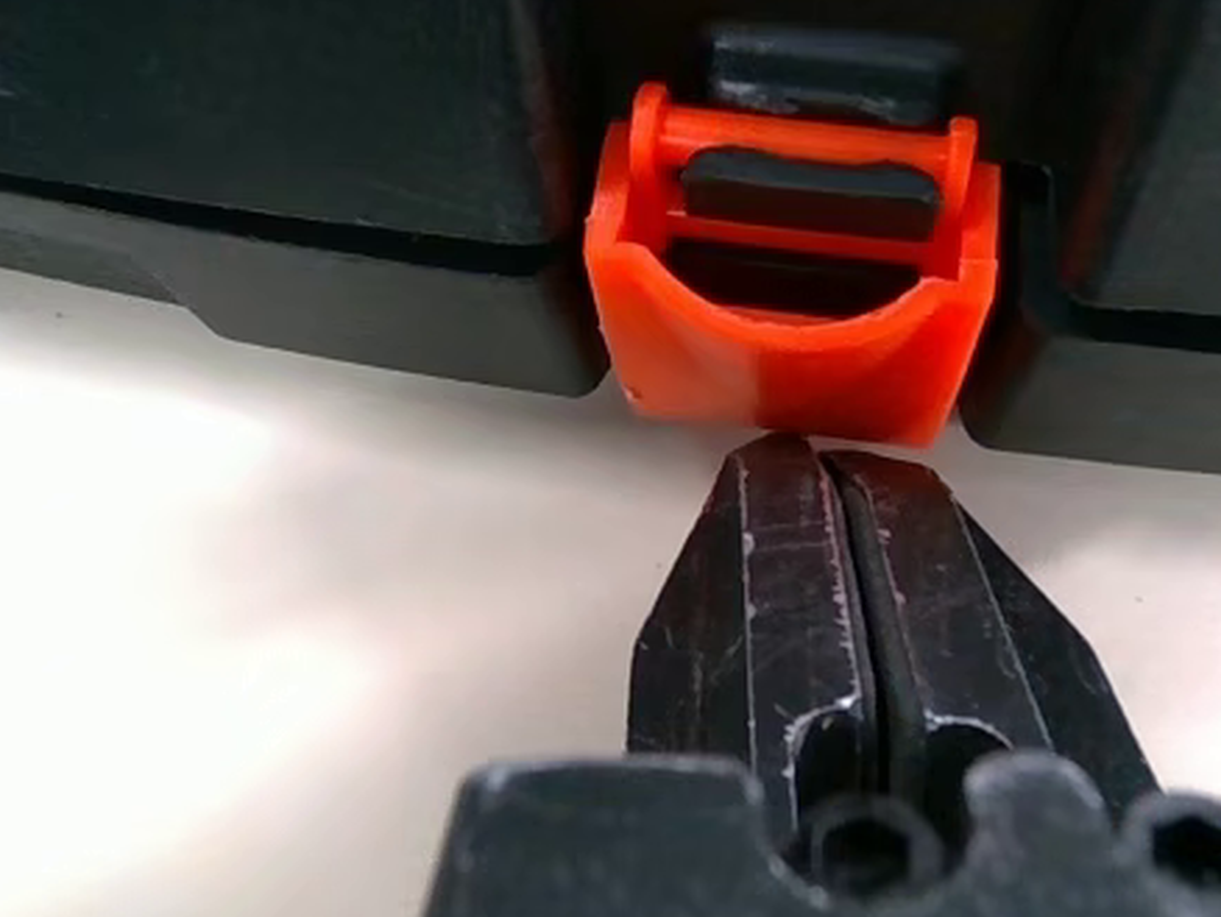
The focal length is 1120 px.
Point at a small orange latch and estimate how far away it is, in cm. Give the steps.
Location: (832, 324)
Edges: (585, 242), (993, 287)
Size in the image = √((993 − 585)² + (287 − 242)²) = 410 px
Actual size ≈ 2.6 cm
Distance from the camera = focal length × actual size ÷ size in the image = 1120 × 2.6 ÷ 410 = 7.1 cm
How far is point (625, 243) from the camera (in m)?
0.07
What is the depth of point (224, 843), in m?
0.10
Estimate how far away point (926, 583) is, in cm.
6.9
